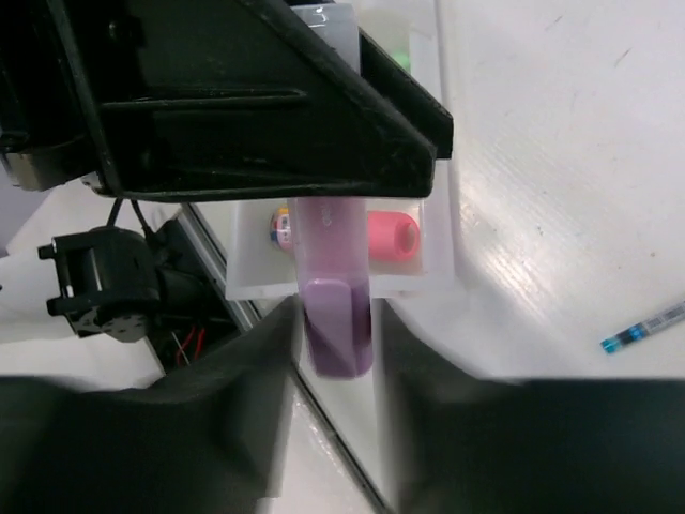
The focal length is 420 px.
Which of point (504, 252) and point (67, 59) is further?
point (504, 252)

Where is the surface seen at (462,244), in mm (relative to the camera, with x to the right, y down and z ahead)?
(93, -8, 354)

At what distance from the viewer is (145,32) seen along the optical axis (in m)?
0.101

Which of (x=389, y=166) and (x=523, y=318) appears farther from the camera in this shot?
(x=523, y=318)

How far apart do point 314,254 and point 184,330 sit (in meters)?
0.359

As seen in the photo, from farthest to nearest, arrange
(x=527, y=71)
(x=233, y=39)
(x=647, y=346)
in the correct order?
(x=527, y=71), (x=647, y=346), (x=233, y=39)

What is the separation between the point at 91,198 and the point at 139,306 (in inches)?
11.86

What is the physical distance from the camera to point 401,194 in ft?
0.353

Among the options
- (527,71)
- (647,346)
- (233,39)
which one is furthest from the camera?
(527,71)

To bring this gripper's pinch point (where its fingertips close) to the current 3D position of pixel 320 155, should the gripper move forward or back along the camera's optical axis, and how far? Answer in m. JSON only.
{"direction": "back", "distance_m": 0.042}

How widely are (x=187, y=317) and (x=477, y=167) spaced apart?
0.313 meters

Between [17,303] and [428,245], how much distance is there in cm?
29.8

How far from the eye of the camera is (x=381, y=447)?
35.0 centimetres

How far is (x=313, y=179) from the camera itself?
109 mm

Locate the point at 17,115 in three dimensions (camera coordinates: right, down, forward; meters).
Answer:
(-0.079, -0.033, 0.098)

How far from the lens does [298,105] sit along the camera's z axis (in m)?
0.103

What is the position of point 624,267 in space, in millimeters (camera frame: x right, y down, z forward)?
(199, 10, 304)

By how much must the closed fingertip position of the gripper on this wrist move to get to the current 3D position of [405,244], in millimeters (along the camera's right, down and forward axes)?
(49, -27, 190)

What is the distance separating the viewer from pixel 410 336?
103mm

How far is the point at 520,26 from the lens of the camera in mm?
369

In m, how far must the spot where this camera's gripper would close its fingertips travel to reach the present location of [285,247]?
0.236

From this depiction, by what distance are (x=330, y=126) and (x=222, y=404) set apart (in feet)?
0.227

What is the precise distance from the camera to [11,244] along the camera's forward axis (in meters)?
0.609

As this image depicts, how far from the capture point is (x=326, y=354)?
0.140 metres

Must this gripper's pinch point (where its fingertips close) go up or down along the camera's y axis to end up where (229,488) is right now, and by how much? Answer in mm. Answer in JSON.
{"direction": "down", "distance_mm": 21}

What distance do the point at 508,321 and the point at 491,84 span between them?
0.208m
